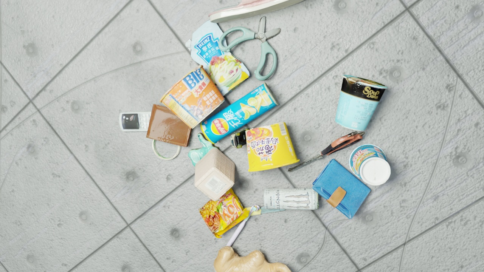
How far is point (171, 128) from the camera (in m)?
0.971
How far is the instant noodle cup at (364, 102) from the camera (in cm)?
86.6
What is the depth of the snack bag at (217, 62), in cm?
94.5
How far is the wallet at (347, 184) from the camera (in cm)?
91.9
